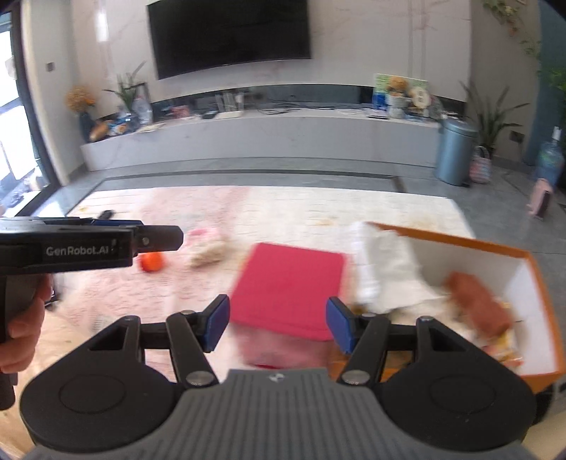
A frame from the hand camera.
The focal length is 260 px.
camera to the surface at (x=271, y=50) distance pls 143 cm
How far from the surface at (x=271, y=50) is the surface at (x=279, y=364)? 180 cm
The surface at (x=56, y=205) closer than the surface at (x=83, y=155)? True or false? true
How much distance separates the camera from the surface at (x=151, y=195)? 70 cm
is the surface at (x=279, y=364) nearer to camera compared to the surface at (x=144, y=162)
True or false? true
